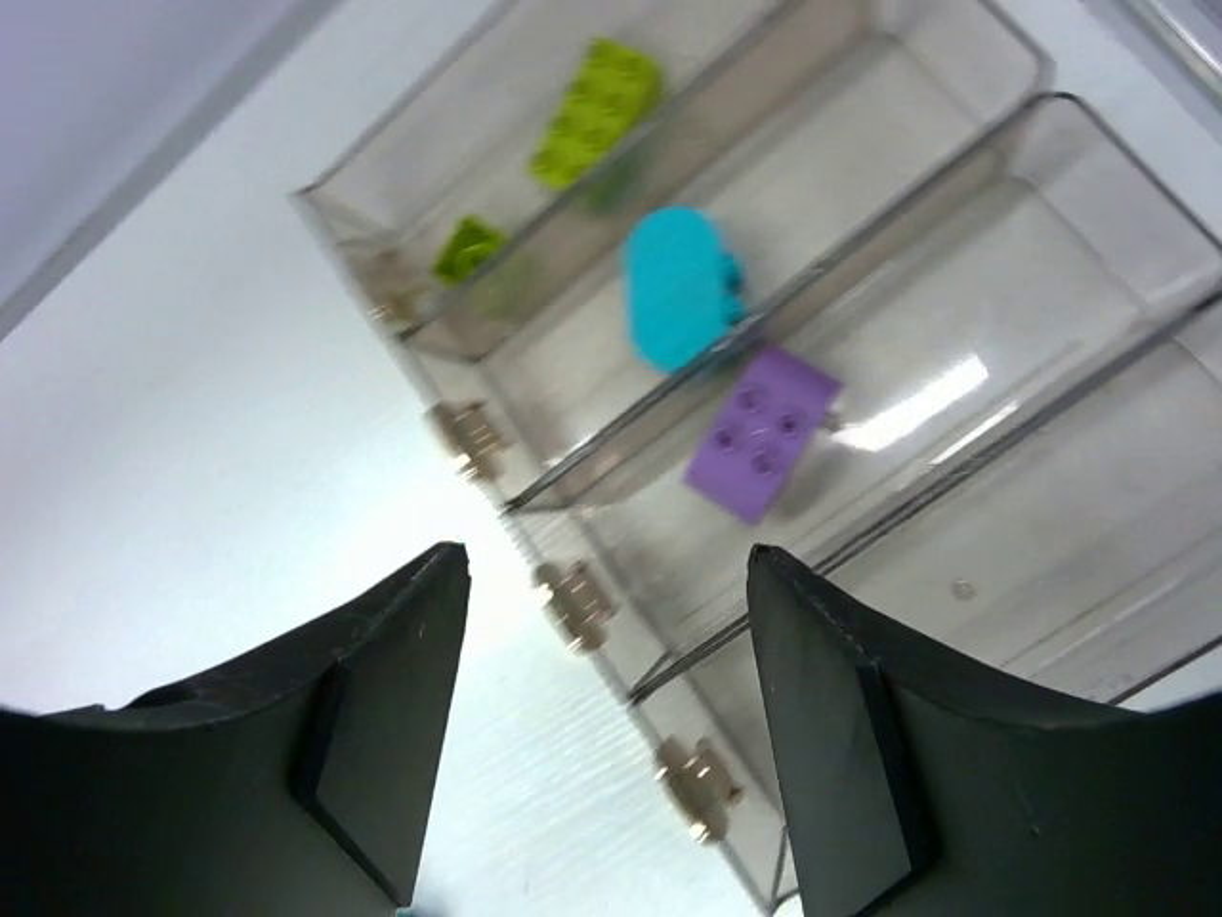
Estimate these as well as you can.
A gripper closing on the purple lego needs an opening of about 3 cm.
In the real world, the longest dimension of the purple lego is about 6 cm.
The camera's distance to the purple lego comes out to 26 cm.
